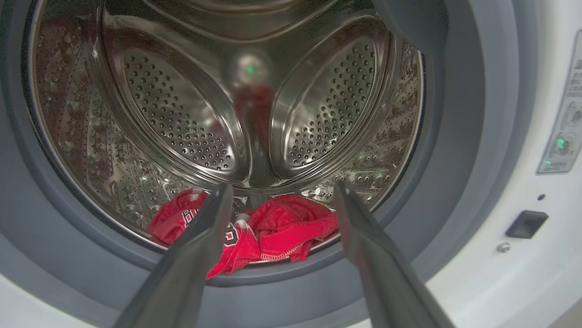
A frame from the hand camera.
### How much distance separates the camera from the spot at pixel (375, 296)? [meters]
0.066

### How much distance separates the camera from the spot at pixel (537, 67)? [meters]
0.122

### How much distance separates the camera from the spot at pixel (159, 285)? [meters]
0.061

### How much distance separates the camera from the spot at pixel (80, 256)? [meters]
0.192

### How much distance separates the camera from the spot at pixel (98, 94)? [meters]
0.405

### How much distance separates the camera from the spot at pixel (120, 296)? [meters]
0.200

